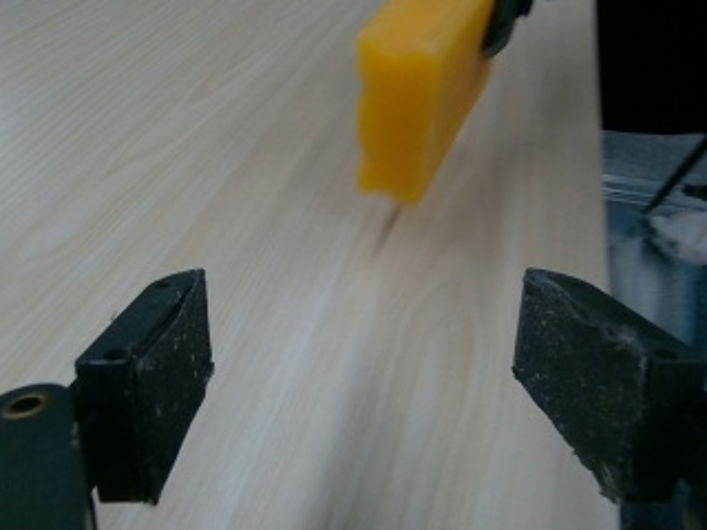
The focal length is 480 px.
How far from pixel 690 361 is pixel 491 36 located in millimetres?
171

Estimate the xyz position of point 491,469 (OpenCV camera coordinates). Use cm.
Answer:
(4.5, 6.6, 15.8)

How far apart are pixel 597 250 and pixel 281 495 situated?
0.584 ft

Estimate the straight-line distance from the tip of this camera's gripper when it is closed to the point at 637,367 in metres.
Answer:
0.06

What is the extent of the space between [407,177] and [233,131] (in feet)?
0.51

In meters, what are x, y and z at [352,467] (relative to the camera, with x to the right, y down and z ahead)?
(-0.001, 0.066, 0.156)

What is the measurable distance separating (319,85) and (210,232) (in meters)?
0.17

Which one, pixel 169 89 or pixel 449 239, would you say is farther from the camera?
pixel 169 89

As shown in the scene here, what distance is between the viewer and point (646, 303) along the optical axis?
0.852 ft

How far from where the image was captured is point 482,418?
17.0 cm

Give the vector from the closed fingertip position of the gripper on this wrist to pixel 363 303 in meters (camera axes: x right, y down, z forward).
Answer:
(0.001, 0.009, 0.090)

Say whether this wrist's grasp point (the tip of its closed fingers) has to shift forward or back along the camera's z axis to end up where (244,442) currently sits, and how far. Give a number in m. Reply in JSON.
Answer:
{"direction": "forward", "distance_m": 0.046}

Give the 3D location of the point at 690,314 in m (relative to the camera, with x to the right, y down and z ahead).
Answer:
(0.171, 0.025, 0.253)

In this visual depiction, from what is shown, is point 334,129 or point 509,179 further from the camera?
point 334,129

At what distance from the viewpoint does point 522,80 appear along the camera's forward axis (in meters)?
0.36

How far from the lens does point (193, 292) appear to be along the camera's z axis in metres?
0.09

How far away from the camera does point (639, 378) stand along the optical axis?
0.226 ft

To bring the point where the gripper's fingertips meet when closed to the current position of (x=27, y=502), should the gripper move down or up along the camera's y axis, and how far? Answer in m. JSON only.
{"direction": "down", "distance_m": 0.017}

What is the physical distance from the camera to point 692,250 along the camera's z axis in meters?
0.26

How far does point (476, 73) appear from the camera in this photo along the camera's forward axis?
209 mm

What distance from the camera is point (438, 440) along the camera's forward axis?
164mm

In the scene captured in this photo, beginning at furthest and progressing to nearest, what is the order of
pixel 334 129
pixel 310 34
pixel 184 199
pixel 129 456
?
pixel 310 34 → pixel 334 129 → pixel 184 199 → pixel 129 456

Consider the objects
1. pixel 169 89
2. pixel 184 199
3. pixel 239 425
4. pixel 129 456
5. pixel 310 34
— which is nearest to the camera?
pixel 129 456

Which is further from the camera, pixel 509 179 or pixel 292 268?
pixel 509 179

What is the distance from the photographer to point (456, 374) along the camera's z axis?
0.598 ft

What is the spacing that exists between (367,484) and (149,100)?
0.957 feet

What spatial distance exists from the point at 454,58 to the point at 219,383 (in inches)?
5.70
